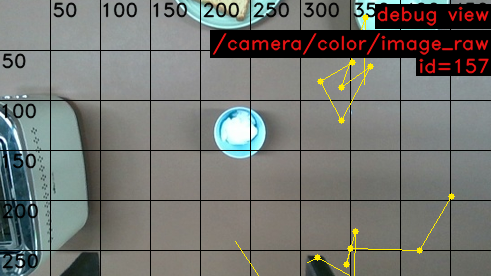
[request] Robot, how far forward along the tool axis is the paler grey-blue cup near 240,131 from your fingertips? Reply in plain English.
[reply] 0.409 m ahead.
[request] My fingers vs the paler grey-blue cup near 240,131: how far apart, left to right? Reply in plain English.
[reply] Roughly 0.035 m to the right for the paler grey-blue cup near 240,131.
